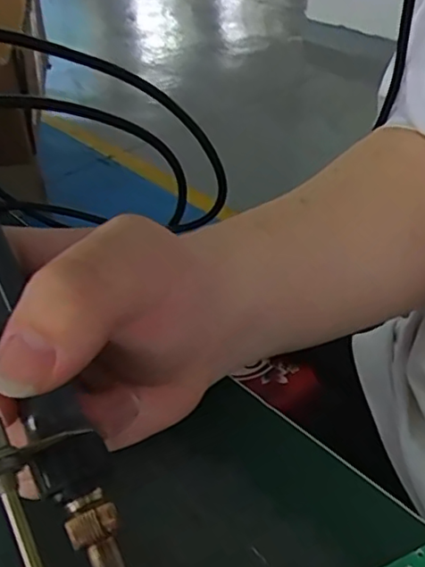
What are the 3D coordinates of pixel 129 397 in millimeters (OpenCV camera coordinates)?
(-27, 37, 197)

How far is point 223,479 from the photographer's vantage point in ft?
0.73

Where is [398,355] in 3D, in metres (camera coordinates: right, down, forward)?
(0.116, 0.046, 0.380)

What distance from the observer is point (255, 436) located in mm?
238

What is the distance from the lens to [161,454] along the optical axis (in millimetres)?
226

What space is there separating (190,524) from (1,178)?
302 mm

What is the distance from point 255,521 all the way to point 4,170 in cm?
30.9

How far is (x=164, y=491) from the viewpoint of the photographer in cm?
21.5

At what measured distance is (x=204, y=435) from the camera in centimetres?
23.6

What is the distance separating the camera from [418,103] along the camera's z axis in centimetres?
35.3

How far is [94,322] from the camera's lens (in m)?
0.15

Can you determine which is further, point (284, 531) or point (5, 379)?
point (284, 531)

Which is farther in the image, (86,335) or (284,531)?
(284,531)

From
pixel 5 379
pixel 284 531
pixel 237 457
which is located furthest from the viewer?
pixel 237 457

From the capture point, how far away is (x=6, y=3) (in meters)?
0.63

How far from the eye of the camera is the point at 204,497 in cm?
21.5

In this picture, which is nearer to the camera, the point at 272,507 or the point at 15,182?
the point at 272,507

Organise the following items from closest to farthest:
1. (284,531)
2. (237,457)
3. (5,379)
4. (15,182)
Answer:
(5,379)
(284,531)
(237,457)
(15,182)

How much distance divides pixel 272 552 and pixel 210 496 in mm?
30

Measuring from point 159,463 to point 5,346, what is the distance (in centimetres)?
9.2

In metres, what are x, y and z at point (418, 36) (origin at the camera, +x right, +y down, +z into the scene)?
(0.111, -0.133, 0.342)

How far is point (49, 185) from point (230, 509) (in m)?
0.32

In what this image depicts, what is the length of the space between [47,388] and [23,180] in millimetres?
323
